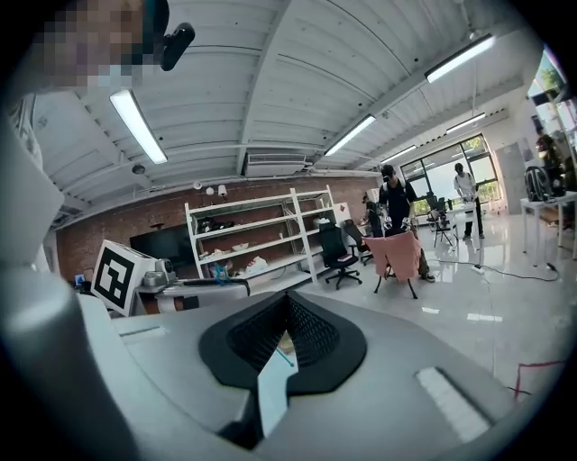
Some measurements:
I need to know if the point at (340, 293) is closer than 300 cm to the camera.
yes
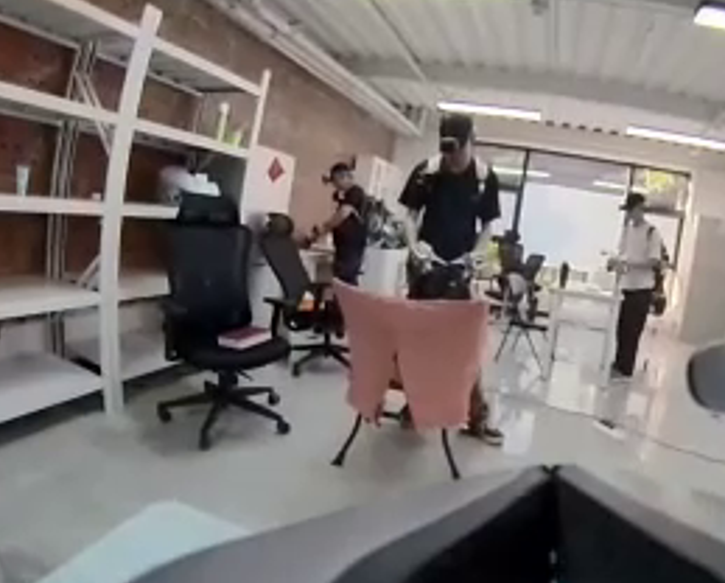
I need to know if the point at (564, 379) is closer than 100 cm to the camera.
no
